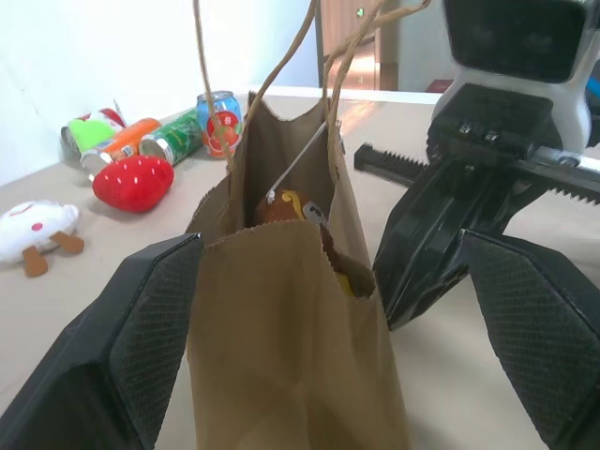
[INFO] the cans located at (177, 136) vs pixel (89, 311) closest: pixel (89, 311)
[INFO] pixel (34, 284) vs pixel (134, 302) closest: pixel (134, 302)
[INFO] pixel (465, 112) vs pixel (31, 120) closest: pixel (465, 112)
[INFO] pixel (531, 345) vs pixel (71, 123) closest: pixel (531, 345)
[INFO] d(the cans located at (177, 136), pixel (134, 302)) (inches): 21.0
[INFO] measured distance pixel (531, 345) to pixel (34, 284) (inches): 16.2
